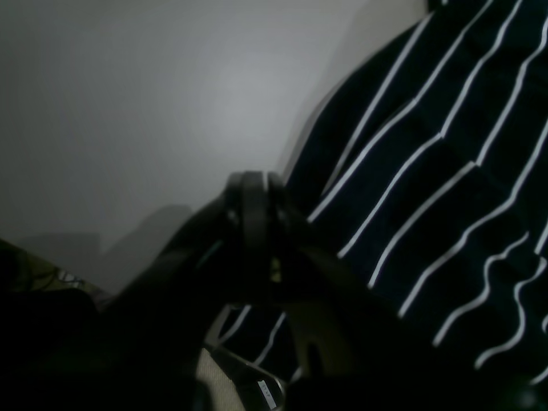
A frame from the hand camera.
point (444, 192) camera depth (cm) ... 19
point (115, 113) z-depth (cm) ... 19
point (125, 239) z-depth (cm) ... 19
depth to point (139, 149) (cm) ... 19
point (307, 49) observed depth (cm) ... 19
